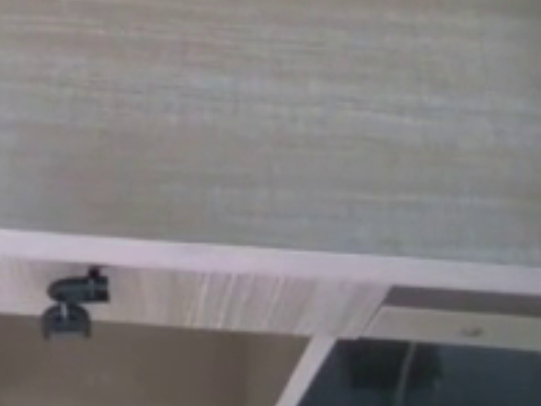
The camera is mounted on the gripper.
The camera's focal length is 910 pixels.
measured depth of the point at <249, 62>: 0.419 m
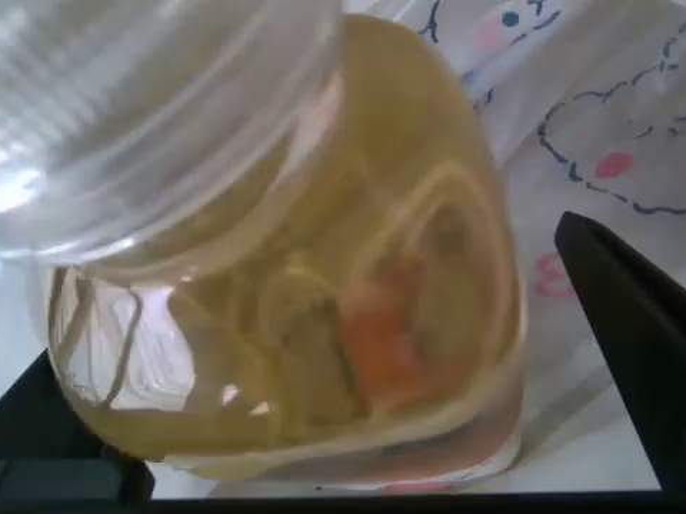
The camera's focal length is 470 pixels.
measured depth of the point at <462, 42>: 0.157 m
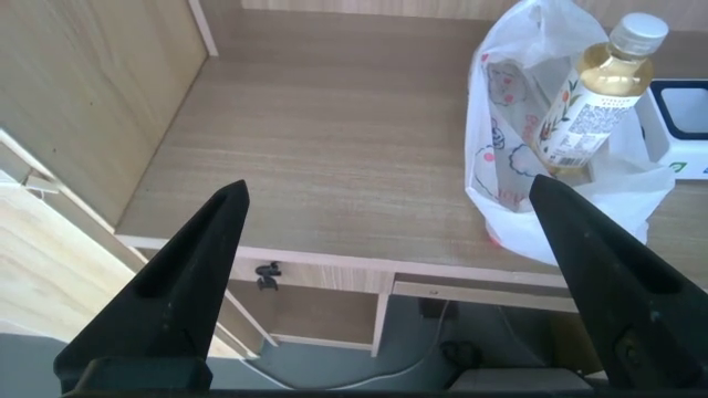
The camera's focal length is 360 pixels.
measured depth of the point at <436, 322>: 1.010 m
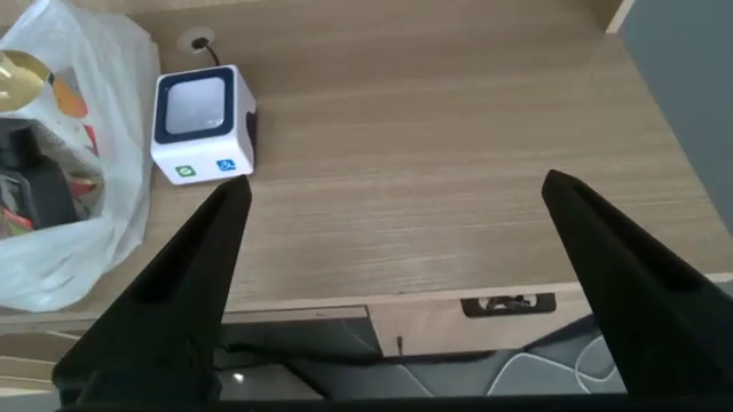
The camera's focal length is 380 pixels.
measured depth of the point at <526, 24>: 0.517 m
